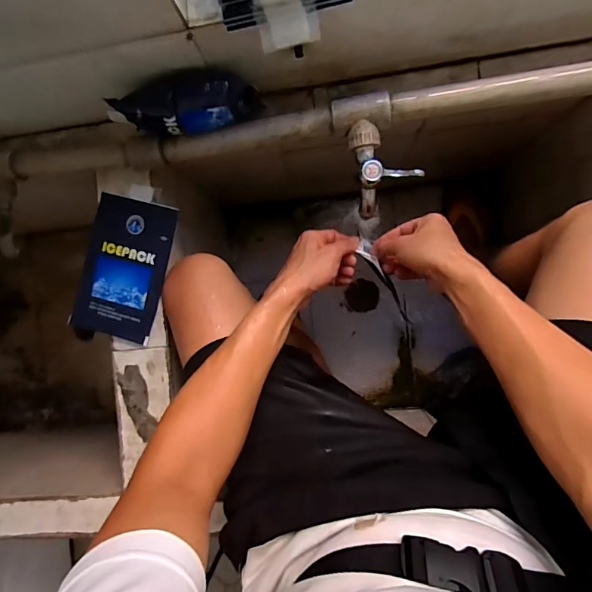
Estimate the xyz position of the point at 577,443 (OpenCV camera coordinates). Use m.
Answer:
(0.201, 0.106, 0.320)

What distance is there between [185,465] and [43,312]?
82.3 centimetres

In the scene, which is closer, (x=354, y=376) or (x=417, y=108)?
(x=417, y=108)

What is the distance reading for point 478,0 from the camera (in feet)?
1.38

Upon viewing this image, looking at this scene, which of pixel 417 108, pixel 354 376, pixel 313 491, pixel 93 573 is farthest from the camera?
pixel 354 376

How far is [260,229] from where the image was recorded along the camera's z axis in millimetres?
961

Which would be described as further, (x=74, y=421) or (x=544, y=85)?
(x=74, y=421)

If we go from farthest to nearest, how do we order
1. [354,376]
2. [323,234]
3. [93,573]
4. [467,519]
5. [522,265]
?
1. [354,376]
2. [522,265]
3. [323,234]
4. [467,519]
5. [93,573]

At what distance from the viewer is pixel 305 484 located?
426 millimetres

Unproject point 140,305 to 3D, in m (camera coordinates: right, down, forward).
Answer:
(-0.215, 0.013, 0.577)

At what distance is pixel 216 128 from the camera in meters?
0.49

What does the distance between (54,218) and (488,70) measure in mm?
931

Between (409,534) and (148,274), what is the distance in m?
0.43

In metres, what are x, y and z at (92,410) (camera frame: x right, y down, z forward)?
(-0.493, 0.276, 1.006)

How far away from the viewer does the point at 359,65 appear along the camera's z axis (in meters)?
0.50

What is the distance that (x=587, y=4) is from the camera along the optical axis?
0.44 metres

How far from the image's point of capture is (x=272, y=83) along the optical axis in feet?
1.65

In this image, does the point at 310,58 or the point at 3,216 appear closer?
the point at 310,58

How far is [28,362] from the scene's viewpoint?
3.287 ft

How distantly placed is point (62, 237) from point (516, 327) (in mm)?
991

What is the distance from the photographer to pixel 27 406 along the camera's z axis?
3.327 feet

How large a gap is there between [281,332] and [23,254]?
2.749 ft

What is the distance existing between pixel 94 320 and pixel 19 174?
0.21 meters
